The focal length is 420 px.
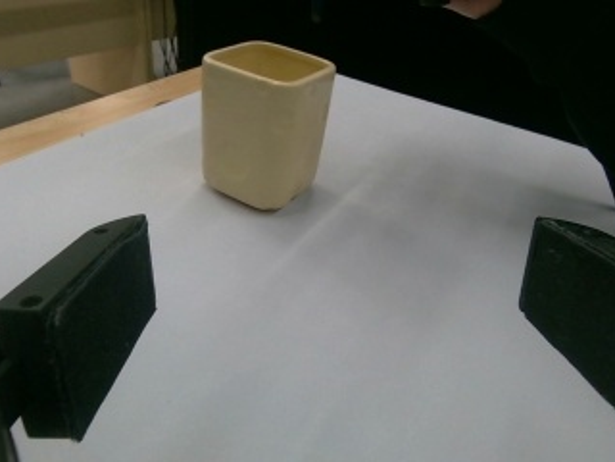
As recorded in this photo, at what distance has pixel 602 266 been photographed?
76mm

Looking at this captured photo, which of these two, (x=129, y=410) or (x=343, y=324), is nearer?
(x=129, y=410)

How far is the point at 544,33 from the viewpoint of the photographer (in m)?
0.311

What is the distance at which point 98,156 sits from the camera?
0.383 metres

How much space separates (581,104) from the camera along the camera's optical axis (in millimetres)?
326

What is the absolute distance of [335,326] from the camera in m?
0.268

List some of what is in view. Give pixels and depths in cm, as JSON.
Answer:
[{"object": "cream square cup", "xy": [266, 126], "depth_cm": 29.7}]

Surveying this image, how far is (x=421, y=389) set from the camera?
9.48 inches

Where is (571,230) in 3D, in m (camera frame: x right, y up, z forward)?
(0.053, 0.000, 0.086)

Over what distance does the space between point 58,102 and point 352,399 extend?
7.374 ft

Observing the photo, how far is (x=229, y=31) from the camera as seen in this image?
1.378 meters

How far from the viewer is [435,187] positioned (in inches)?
16.61

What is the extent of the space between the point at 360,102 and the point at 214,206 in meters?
0.312

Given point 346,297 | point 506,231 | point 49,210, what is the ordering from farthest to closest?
point 506,231, point 49,210, point 346,297

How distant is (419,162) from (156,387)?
13.87 inches

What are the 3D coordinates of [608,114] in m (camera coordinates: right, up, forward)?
(0.225, 0.087, 0.318)

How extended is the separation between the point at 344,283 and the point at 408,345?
6.1 centimetres

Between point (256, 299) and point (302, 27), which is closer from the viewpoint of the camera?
point (256, 299)
